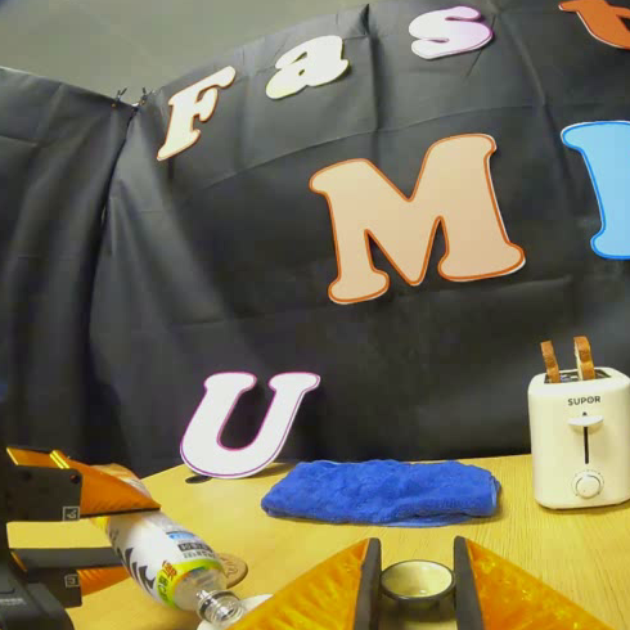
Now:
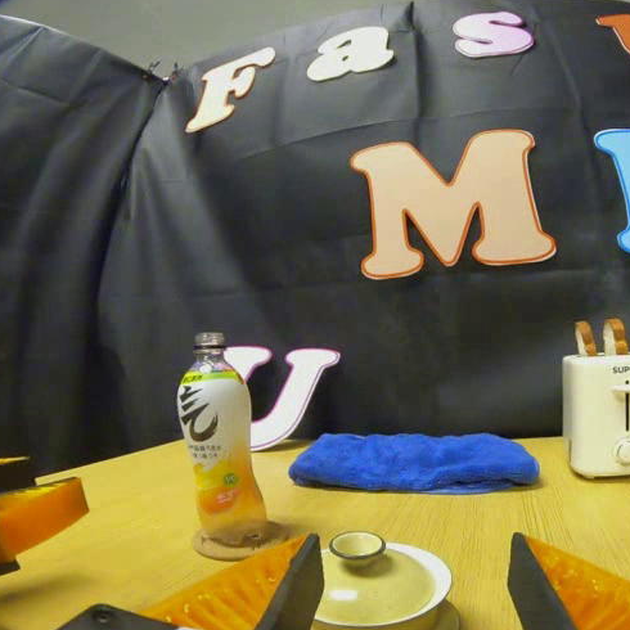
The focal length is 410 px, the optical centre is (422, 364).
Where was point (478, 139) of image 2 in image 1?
[437, 148]
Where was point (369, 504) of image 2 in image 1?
[331, 537]
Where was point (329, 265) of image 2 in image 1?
[300, 290]
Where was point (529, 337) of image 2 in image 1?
[503, 353]
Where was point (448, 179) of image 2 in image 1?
[407, 194]
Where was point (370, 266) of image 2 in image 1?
[337, 291]
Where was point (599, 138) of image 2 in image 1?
[567, 134]
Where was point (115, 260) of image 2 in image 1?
[103, 294]
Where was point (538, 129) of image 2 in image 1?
[500, 131]
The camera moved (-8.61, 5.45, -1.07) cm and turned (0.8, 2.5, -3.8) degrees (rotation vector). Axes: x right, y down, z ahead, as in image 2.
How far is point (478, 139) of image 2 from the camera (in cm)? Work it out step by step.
In image 1: (437, 148)
Lens distortion: too large to triangulate
Depth ≈ 75.0 cm
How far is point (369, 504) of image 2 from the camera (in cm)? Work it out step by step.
In image 1: (331, 537)
Lens distortion: too large to triangulate
Depth ≈ 45.8 cm
